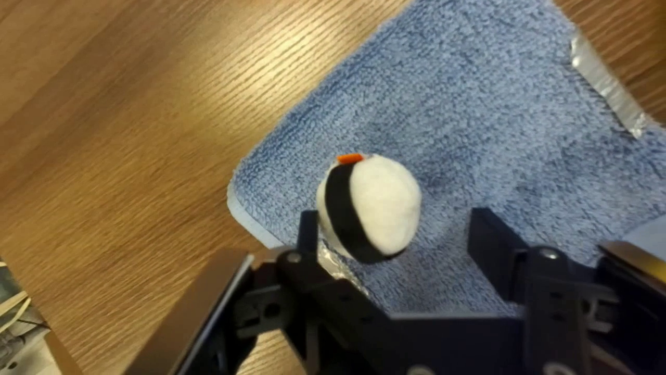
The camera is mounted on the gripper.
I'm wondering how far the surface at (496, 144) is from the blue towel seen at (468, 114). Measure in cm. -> roughly 1.7cm
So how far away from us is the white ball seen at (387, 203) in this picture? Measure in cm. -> roughly 14.5cm
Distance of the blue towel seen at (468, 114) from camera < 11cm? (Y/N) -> N
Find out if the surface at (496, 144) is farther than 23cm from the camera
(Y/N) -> N
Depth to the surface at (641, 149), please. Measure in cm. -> roughly 15.3cm
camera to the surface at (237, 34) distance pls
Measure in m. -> roughly 0.199m
